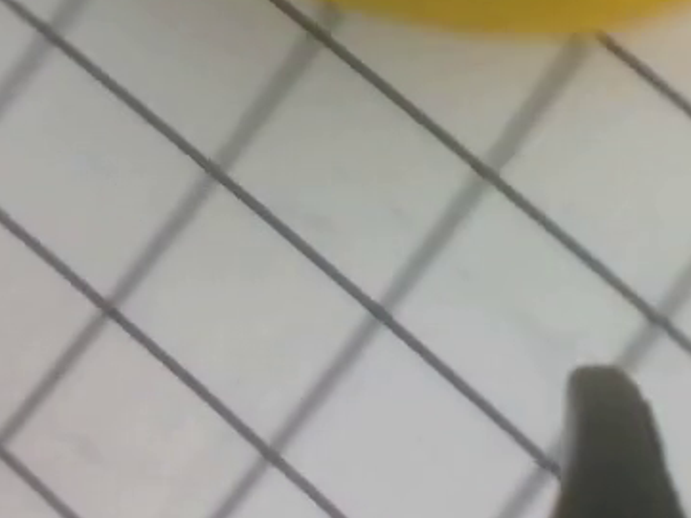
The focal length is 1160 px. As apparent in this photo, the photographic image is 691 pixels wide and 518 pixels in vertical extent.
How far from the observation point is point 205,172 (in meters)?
0.27

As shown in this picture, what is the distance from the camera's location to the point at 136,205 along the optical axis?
0.890 feet

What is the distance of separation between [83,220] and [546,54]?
0.11 m

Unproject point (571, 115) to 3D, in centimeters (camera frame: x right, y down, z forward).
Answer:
(5.1, -3.3, 26.1)

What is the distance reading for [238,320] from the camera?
0.27 meters

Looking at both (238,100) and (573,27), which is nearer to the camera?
(573,27)

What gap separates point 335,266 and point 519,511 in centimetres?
6.8

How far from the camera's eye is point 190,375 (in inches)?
10.48

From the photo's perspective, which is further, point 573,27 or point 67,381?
point 67,381

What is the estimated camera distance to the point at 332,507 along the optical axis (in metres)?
0.26

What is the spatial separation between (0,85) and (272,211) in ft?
0.23

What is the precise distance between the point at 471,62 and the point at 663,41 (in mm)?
44

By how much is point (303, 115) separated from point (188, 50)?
0.03m

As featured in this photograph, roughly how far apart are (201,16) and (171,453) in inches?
3.98

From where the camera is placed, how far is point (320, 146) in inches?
10.53

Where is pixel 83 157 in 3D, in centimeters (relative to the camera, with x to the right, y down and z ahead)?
(-6.1, -2.4, 27.4)

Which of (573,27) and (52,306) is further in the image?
(52,306)

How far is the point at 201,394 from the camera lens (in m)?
0.27

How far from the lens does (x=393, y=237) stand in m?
0.26

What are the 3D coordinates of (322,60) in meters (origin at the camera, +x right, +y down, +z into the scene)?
(-0.005, -0.046, 0.268)

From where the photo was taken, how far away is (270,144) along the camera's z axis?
0.882 ft
